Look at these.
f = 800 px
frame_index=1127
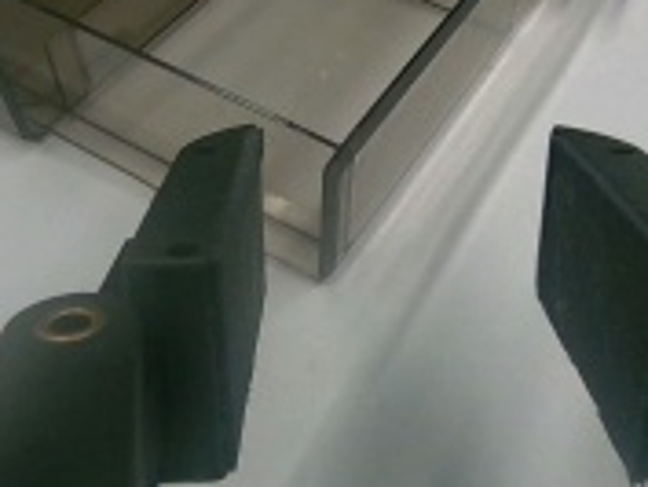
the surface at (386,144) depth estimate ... 133 mm
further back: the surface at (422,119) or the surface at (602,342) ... the surface at (422,119)
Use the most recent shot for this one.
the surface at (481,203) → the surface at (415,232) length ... 15 mm
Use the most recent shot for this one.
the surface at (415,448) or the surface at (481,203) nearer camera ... the surface at (415,448)
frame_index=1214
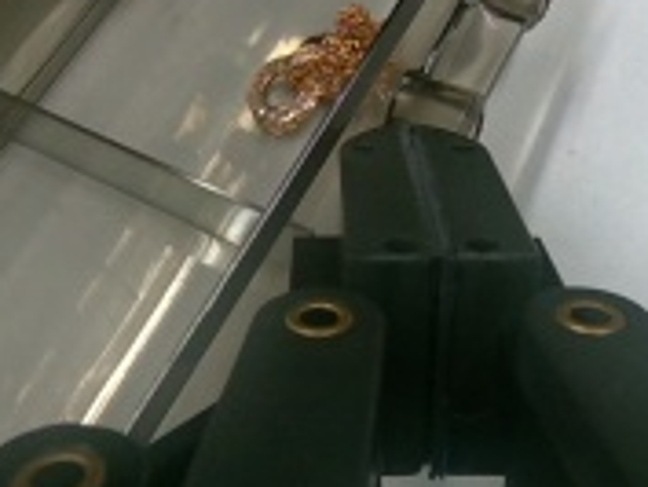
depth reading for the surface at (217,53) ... 141 mm
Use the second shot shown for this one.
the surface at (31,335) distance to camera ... 122 mm
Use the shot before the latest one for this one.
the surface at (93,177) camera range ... 158 mm
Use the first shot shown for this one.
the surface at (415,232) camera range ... 147 mm
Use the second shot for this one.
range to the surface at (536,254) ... 76 mm
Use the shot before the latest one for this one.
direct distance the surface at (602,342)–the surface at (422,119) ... 73 mm
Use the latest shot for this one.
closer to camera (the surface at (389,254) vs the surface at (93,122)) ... the surface at (389,254)
